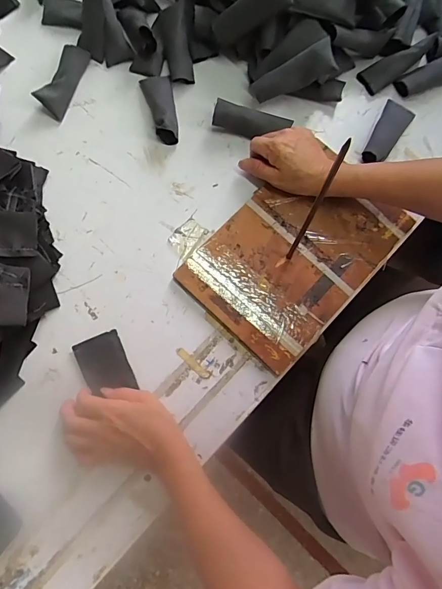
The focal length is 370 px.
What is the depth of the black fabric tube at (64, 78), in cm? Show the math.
Opposite edges: (77, 46), (46, 108)
Physical size ≈ 9.6 cm
Size in pixels = √((77 − 46)² + (108 − 46)²) = 69 px
Distance = focal length × physical size ÷ size in pixels = 370 × 9.6 ÷ 69 = 51.5 cm
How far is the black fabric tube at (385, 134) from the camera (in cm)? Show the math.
Opposite edges: (395, 101), (365, 163)
Physical size ≈ 9.3 cm
Size in pixels = √((395 − 365)² + (163 − 101)²) = 69 px
Distance = focal length × physical size ÷ size in pixels = 370 × 9.3 ÷ 69 = 49.9 cm
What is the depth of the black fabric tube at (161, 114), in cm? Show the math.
Opposite edges: (152, 76), (175, 144)
Physical size ≈ 9.7 cm
Size in pixels = √((175 − 152)² + (144 − 76)²) = 72 px
Distance = focal length × physical size ÷ size in pixels = 370 × 9.7 ÷ 72 = 49.8 cm
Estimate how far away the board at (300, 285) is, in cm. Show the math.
Opposite edges: (407, 212), (265, 367)
Physical size ≈ 26.8 cm
Size in pixels = √((407 − 265)² + (367 − 212)²) = 210 px
Distance = focal length × physical size ÷ size in pixels = 370 × 26.8 ÷ 210 = 47.2 cm
